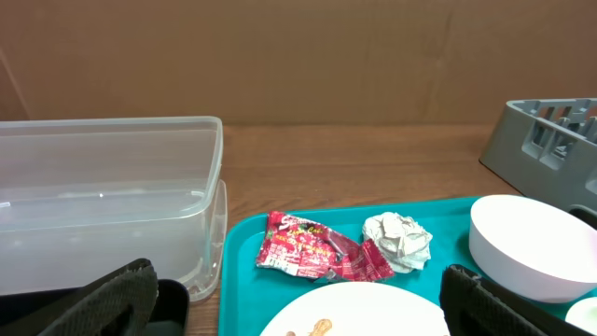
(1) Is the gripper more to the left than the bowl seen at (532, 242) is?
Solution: Yes
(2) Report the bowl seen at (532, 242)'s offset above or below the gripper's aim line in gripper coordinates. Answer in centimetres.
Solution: The up/down move of the end effector in its own frame that lines it up with the bowl seen at (532, 242) is 11.5 centimetres down.
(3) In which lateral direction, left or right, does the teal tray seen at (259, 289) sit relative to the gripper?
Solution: Left, as far as I can tell.
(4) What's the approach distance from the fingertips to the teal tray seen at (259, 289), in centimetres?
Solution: Close to 13.3 centimetres.
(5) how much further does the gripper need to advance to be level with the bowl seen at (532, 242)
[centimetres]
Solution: Approximately 15.4 centimetres.
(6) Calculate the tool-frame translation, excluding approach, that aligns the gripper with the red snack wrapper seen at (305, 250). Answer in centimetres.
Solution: Move 0.6 centimetres to the right and 13.4 centimetres down.
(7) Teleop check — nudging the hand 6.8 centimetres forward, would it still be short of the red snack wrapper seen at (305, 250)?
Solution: Yes
